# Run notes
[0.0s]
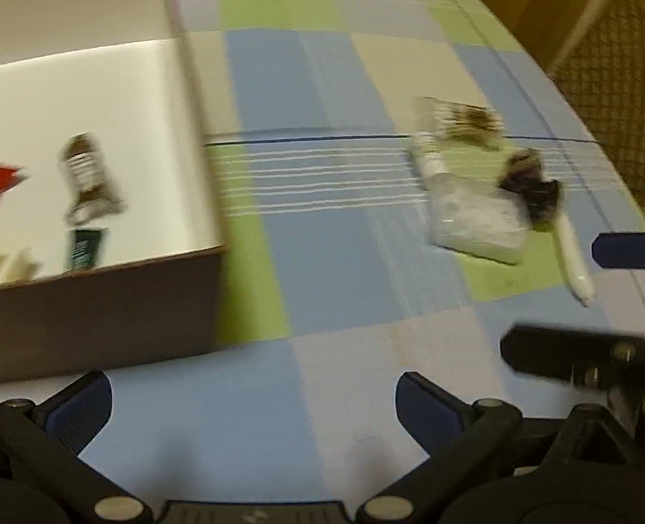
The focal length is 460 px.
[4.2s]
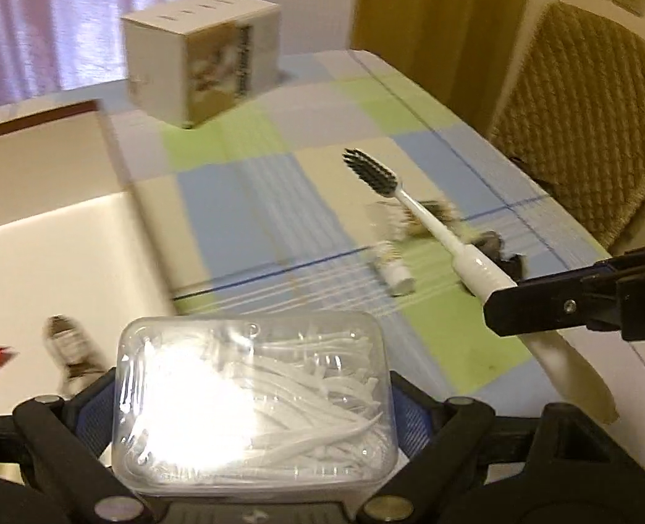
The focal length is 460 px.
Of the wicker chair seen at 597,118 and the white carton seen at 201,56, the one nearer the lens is the white carton.
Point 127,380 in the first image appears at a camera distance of 25 centimeters.
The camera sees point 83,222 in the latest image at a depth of 42 centimeters.
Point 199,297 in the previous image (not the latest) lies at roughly 20 centimeters from the camera.
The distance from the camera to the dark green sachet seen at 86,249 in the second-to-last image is 29 centimeters.
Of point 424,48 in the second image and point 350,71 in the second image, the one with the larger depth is point 424,48 in the second image.
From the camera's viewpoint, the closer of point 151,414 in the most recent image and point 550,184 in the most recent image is point 151,414 in the most recent image.
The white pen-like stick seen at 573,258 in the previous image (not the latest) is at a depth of 38 centimeters.
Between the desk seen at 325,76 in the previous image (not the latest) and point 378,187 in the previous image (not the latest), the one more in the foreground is point 378,187 in the previous image (not the latest).
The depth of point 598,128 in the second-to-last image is 89 centimeters.
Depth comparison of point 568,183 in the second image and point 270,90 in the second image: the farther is point 568,183 in the second image.
